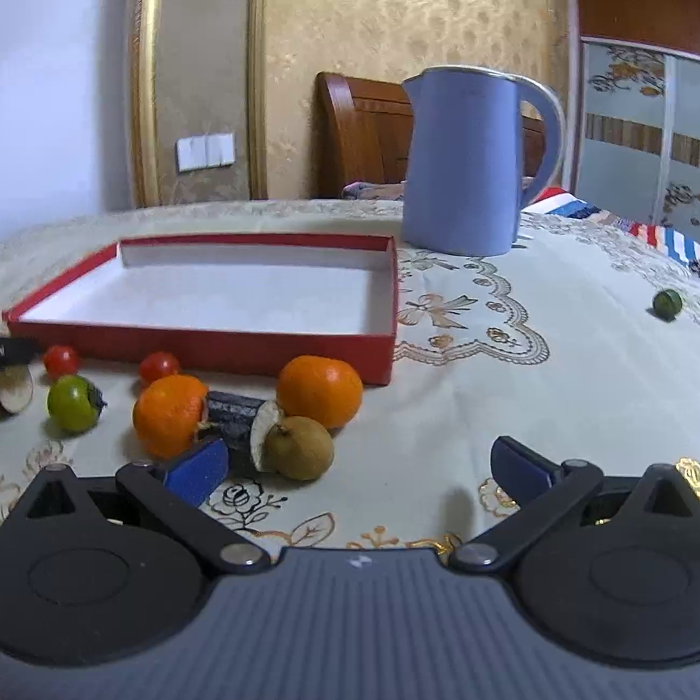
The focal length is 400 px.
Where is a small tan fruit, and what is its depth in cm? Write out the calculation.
Pixel: (296, 448)
Opposite edges: (265, 439), (333, 456)
Apparent size = sqrt((333 - 265)**2 + (456 - 439)**2) = 70 px
Physical size ~ 3.1 cm
Distance from the camera = focal length * physical size / apparent size = 400 * 3.1 / 70 = 17.7 cm
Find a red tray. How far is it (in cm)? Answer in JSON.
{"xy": [228, 302], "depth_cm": 33.2}
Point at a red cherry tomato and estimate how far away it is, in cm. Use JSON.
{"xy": [159, 365], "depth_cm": 21.9}
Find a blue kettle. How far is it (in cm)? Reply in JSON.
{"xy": [464, 195], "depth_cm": 43.9}
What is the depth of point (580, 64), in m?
2.542
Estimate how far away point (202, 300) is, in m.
0.337
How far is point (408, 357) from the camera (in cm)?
26.6
